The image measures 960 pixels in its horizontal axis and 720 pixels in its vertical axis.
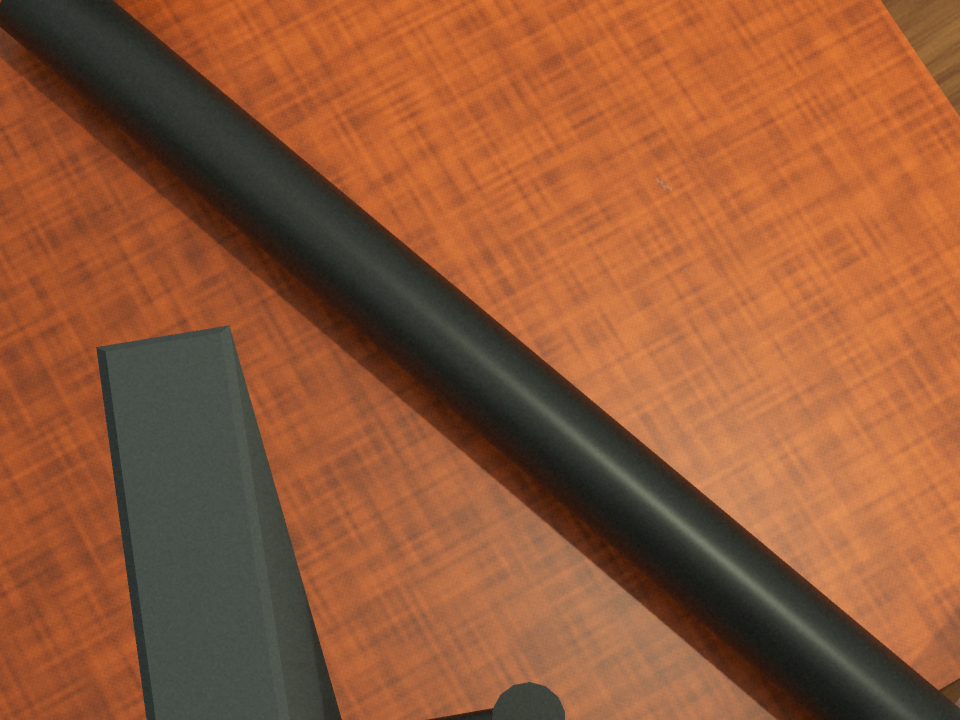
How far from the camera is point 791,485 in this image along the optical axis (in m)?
0.605

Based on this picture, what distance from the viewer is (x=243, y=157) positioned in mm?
603

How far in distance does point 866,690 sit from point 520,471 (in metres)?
0.104

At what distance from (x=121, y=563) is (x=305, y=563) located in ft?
0.151

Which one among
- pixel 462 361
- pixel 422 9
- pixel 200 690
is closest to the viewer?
pixel 200 690

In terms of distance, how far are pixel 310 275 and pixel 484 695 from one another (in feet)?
0.372

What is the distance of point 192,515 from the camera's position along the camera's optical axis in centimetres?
24.2

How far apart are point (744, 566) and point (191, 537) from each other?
345mm

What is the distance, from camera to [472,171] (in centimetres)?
62.9

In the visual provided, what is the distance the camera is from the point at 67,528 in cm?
60.0

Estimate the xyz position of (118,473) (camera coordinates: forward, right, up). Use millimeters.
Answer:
(244, -37, -12)

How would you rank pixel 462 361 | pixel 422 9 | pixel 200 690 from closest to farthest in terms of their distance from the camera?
pixel 200 690, pixel 462 361, pixel 422 9

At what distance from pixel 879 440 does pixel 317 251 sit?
15.1 centimetres

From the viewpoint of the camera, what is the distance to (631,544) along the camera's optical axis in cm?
58.0

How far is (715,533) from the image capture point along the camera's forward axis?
0.575 m

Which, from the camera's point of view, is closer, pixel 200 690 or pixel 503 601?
pixel 200 690

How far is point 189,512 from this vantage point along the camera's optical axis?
242 millimetres

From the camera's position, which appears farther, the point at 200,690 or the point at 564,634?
the point at 564,634

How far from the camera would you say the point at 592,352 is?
615 mm

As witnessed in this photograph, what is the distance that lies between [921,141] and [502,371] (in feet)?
0.444

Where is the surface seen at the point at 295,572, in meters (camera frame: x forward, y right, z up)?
(0.341, -0.026, -0.030)

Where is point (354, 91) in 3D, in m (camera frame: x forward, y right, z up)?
(0.636, -0.033, 0.071)

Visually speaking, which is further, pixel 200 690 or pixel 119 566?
pixel 119 566
